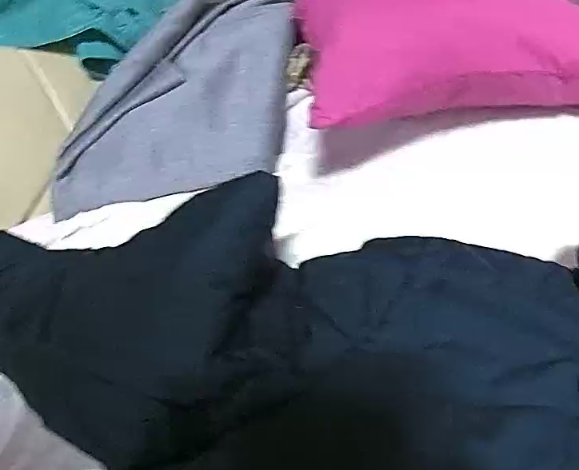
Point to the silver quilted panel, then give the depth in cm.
I can't see the silver quilted panel here.
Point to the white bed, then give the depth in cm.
(485, 169), 46.3 centimeters
